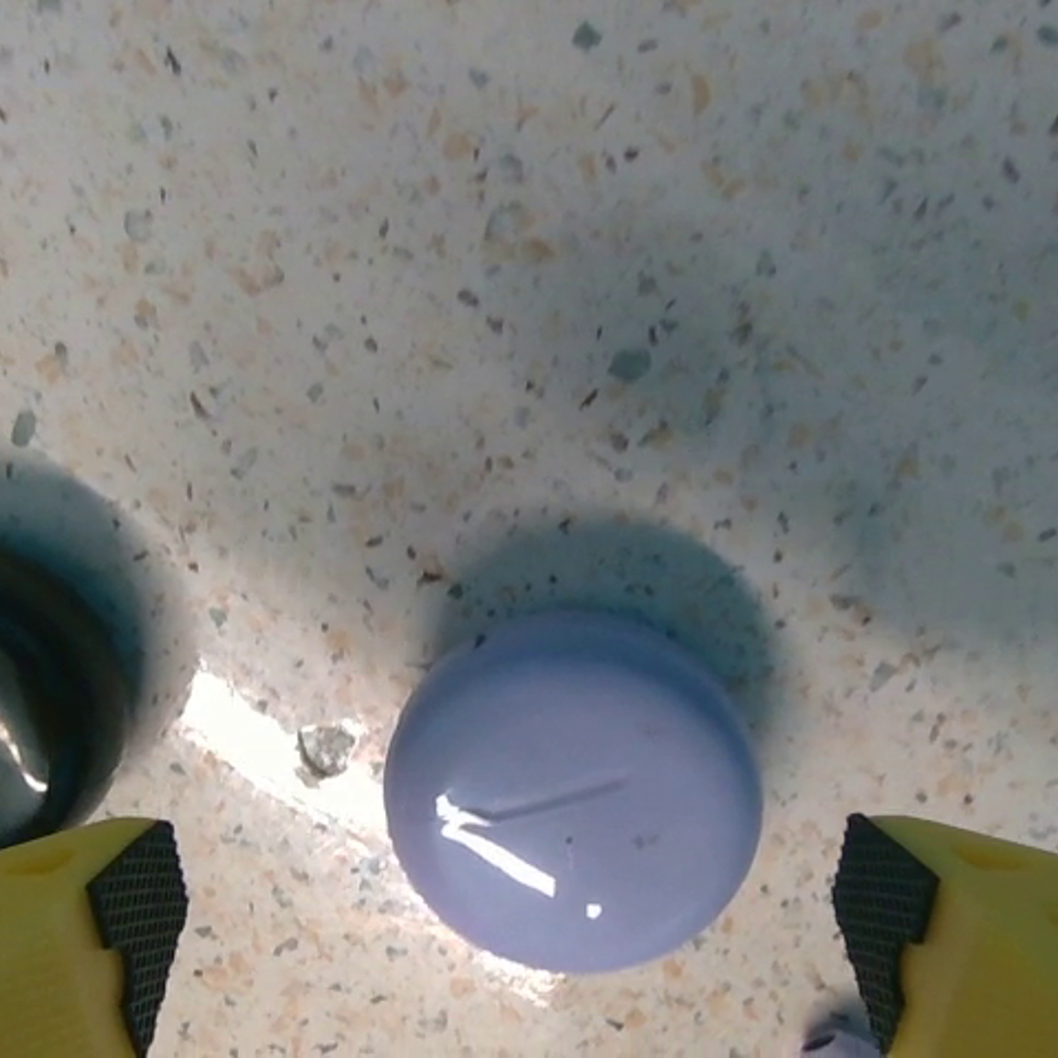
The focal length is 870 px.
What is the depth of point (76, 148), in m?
0.112
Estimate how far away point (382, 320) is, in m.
0.113
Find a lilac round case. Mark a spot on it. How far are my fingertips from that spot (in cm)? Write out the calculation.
Where the fingertips would meet: at (507, 858), depth: about 9.3 cm
Lilac round case: at (571, 781), depth: about 10.5 cm
Ahead = object depth - fingertip depth = 10.5 - 9.3 = 1.2 cm
Right of the fingertips: about 0.8 cm
Down from the fingertips: about -0.5 cm
Distance = sqrt(ahead^2 + right^2 + down^2) = sqrt(1.2^2 + 0.8^2 + (-0.5)^2) = 1.5 cm
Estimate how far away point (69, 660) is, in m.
0.115
